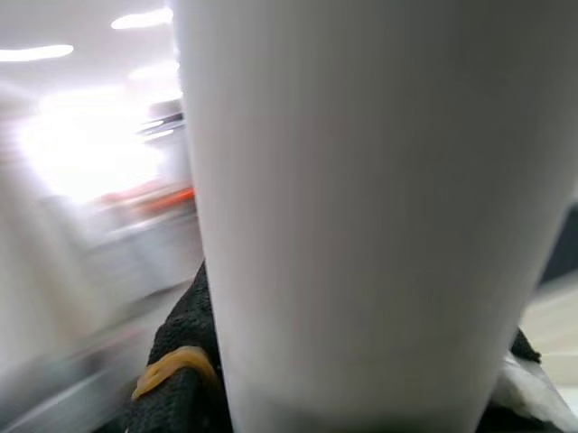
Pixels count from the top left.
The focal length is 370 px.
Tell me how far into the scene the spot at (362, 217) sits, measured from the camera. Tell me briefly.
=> Maybe 0.04 meters.
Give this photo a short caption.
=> Pale tapered object between dark gripper fingers
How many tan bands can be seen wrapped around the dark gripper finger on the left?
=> One tan band
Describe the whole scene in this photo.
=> A large, smooth, pale object that narrows toward the bottom fills most of the view, with dark textured gripper fingers on either side of it. Behind it on the left is a blurred, bright indoor space with glowing lights and a streak of orange-red. A dark patch and some pale surfaces show at the right edge.
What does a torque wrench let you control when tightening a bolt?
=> It lets you control how much turning force is applied to the bolt.
